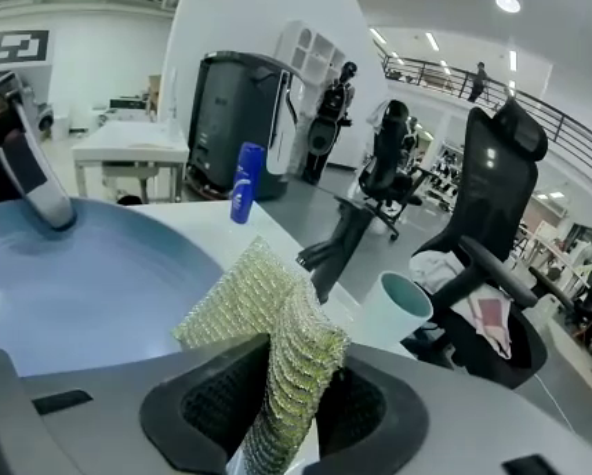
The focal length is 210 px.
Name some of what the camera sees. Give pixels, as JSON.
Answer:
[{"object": "scrubber", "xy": [275, 333]}]

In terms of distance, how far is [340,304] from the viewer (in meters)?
0.357

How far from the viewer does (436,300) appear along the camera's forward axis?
0.517m

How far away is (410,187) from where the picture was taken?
1.686 metres

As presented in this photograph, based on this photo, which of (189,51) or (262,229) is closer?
(262,229)

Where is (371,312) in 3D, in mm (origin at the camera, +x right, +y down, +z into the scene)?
(94, 93, 244)

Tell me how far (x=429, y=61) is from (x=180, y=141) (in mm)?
6288

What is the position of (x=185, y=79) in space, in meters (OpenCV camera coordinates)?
(-0.802, -1.165, 1.198)

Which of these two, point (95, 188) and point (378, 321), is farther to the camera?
point (95, 188)

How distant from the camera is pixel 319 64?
231.2 cm

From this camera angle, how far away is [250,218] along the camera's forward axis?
0.507 metres

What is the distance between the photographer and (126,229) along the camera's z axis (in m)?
0.137

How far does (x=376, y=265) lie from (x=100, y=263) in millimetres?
1587

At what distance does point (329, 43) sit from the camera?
219.2 centimetres

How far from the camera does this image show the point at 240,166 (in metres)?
0.414

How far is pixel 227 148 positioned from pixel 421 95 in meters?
5.423

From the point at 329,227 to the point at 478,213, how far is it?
1251 millimetres
